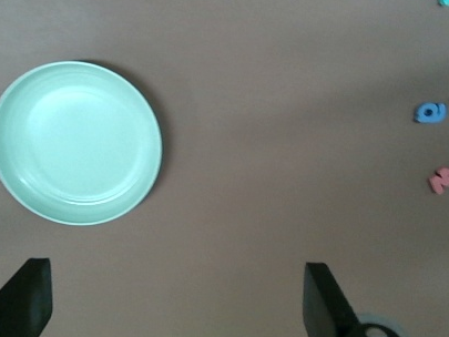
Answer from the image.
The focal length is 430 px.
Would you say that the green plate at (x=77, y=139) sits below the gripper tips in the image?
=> no
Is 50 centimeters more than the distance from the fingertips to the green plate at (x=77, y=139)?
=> yes
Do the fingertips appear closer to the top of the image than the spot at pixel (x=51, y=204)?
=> no
